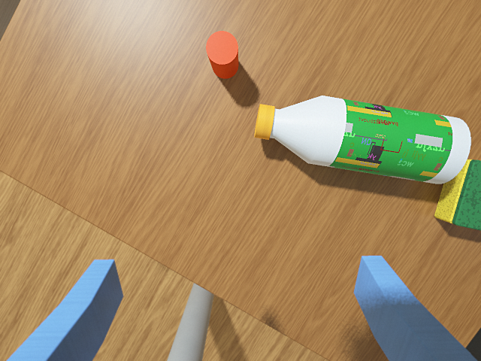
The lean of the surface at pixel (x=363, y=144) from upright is 75°.
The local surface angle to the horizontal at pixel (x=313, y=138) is 33°.
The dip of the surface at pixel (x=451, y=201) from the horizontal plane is 89°.
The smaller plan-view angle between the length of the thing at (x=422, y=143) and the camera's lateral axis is 9°.
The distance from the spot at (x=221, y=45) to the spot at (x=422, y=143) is 181mm.
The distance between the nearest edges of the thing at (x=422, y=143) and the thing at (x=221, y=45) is 40mm.
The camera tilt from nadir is 6°.
